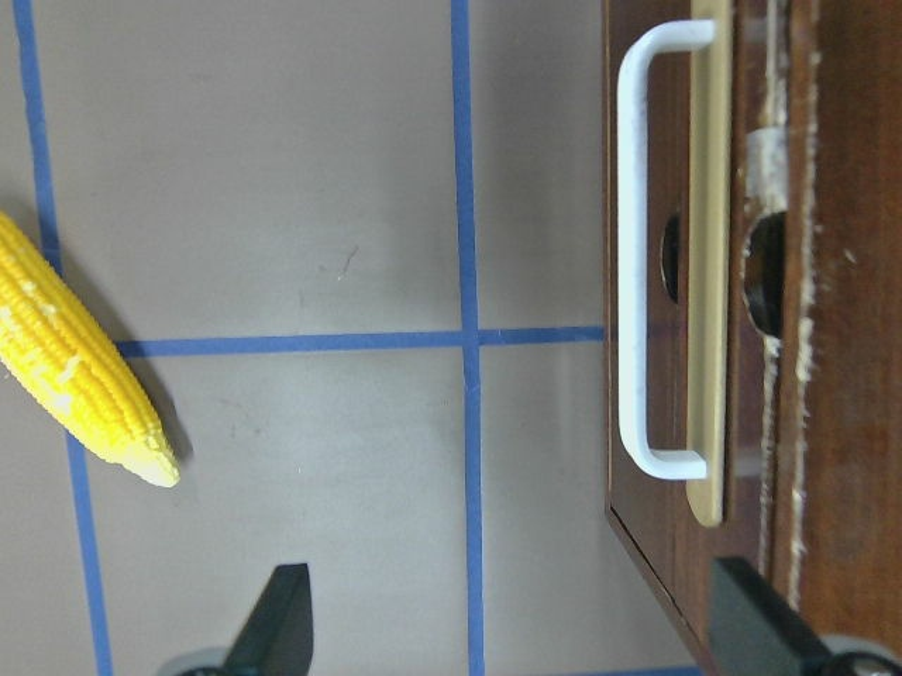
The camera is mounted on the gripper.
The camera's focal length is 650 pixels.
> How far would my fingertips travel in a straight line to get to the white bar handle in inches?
7.4 in
